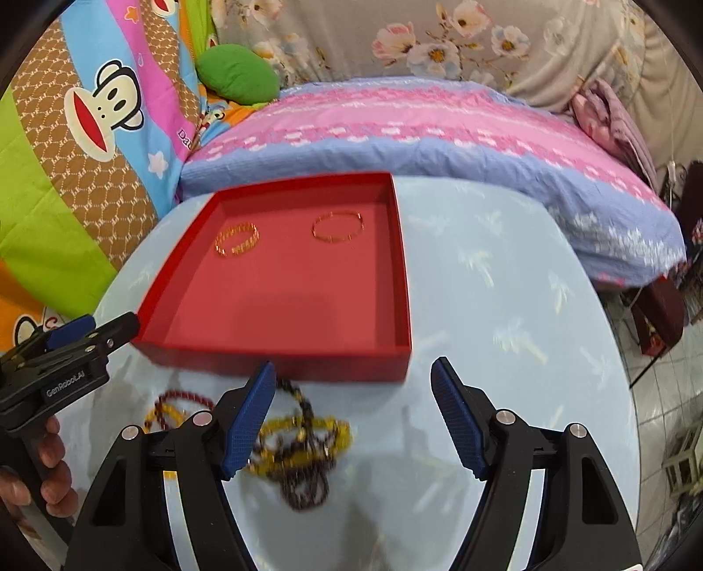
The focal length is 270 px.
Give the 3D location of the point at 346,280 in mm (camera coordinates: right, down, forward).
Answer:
(-6, -15, 261)

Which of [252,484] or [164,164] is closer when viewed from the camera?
[252,484]

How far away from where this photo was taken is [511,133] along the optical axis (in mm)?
469

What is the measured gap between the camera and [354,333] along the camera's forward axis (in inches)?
8.76

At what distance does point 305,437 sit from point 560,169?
57.0cm

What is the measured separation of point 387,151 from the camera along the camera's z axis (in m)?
0.401

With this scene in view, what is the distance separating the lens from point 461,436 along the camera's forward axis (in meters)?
0.077

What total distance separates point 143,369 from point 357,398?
0.733 feet

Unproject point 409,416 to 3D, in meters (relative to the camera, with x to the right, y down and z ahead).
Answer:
(0.040, 0.085, 0.177)

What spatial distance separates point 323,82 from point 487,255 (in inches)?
43.78

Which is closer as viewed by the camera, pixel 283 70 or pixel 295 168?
pixel 295 168

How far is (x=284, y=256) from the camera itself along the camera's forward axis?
0.962 feet

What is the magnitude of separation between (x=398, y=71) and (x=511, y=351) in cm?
115.7

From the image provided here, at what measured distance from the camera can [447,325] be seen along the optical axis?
22.0cm

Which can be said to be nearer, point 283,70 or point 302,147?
point 302,147

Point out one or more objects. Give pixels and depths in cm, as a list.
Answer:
- light blue tabletop (505, 308): 22.3 cm

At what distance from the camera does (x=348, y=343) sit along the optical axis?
21.7 centimetres

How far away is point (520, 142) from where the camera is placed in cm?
43.0
